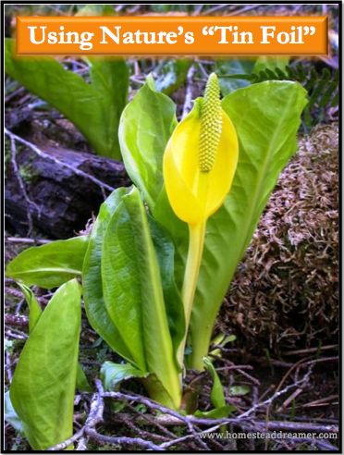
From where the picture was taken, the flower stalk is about 42 inches away.
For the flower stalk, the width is 3 inches.
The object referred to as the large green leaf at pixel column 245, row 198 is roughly 14 inches long.
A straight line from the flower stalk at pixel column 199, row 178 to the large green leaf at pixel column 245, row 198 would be 3 inches long.
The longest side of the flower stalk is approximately 13 inches.
